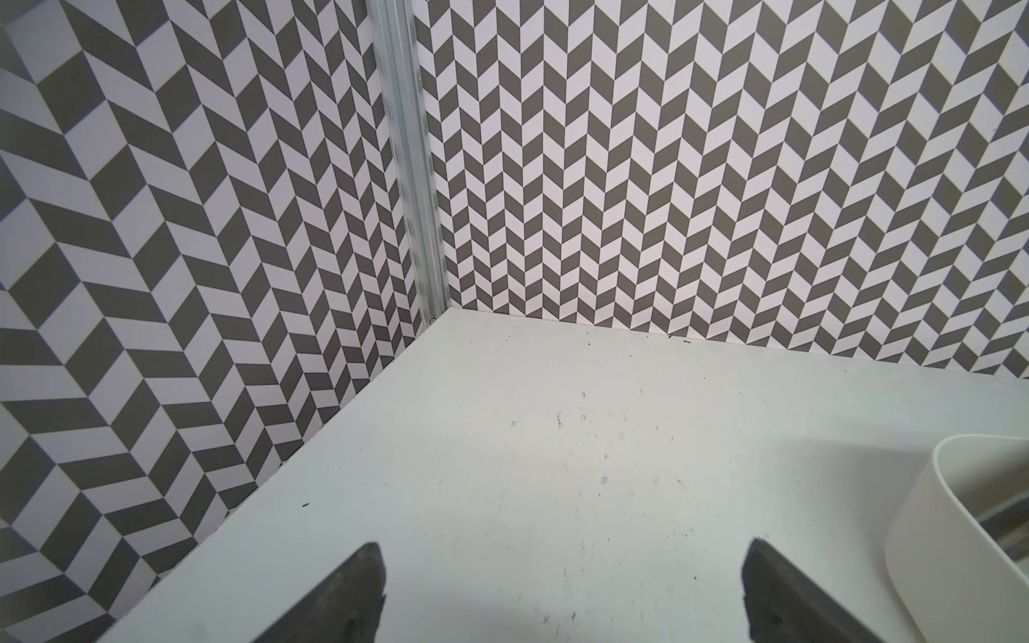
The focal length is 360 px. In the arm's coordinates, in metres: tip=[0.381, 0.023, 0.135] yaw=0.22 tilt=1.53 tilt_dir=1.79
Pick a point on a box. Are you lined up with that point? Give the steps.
Box: at (912, 501)
Going straight down, the gripper lands: below the picture
Offset right in the picture ≈ 0.214 m
Offset up in the picture ≈ 0.080 m
Picture right, in the arm's axes = (cos(yaw), sin(yaw)) = (cos(0.22), sin(0.22)) = (0.976, 0.218)
Picture up, in the arm's axes = (-sin(yaw), cos(yaw)) = (-0.218, 0.976)
Move = offset right * picture right + offset up * picture up = 0.214 * (0.976, 0.218) + 0.080 * (-0.218, 0.976) = (0.191, 0.125) m
Goal = tip + move = (0.381, 0.023) + (0.191, 0.125) = (0.572, 0.148) m
Length of the move = sqrt(0.191^2 + 0.125^2) = 0.228 m
Lined up (within 0.02 m)? 0.228 >= 0.02, so no
